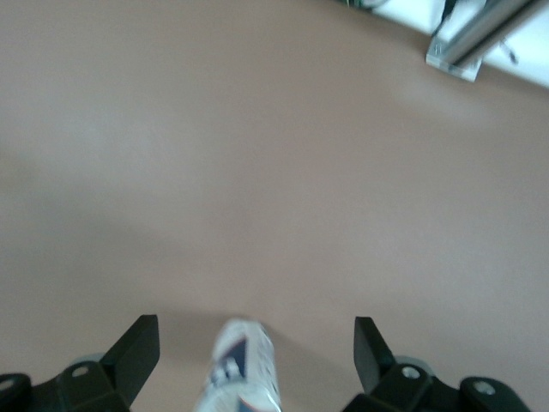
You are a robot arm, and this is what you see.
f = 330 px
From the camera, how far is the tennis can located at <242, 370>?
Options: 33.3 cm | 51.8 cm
33.3 cm
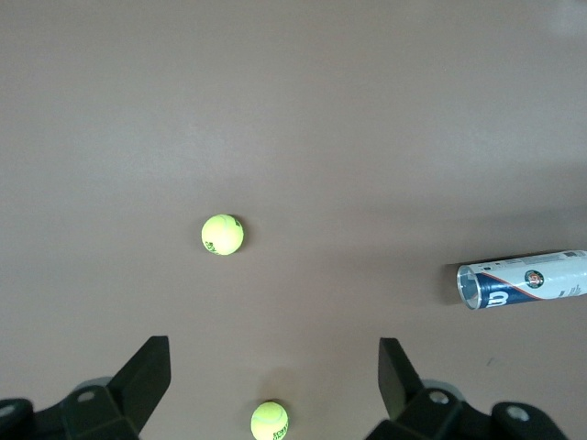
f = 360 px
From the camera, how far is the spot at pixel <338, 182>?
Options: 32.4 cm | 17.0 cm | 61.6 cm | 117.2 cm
61.6 cm
